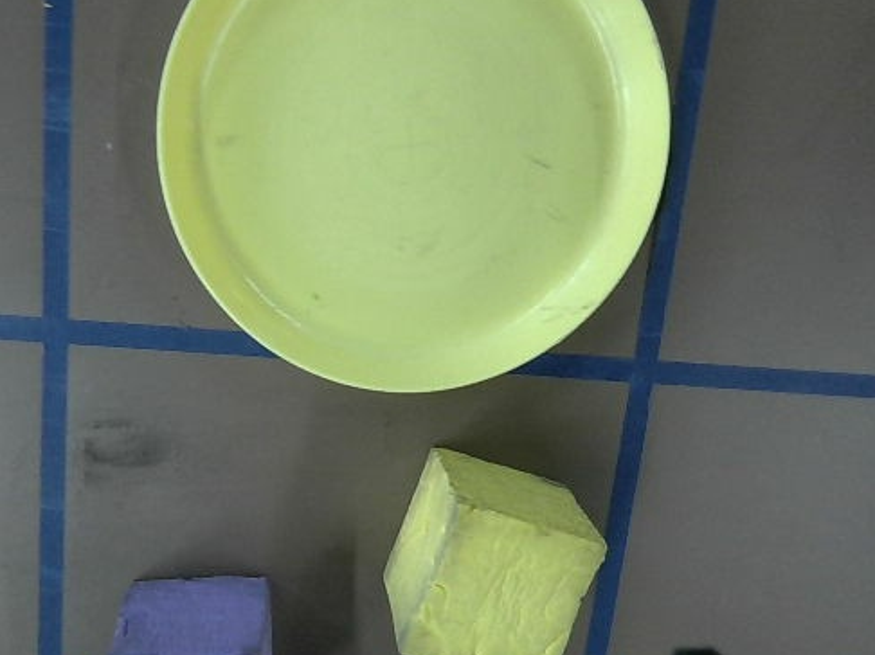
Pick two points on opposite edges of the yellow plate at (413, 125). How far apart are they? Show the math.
Actual span ≈ 18.5 cm
Edges: (159, 161), (665, 161)
Apparent span = 665 - 159 = 506 px
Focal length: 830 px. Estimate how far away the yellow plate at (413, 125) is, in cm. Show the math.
Distance from the camera = focal length * actual span / apparent span = 830 * 18.5 / 506 = 30.3 cm
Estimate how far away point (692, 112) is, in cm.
31.9
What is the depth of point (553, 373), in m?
0.339
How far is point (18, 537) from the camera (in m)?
0.344
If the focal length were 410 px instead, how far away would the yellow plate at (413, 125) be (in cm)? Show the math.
Distance from the camera = focal length * actual span / apparent span = 410 * 18.5 / 506 = 15.0 cm
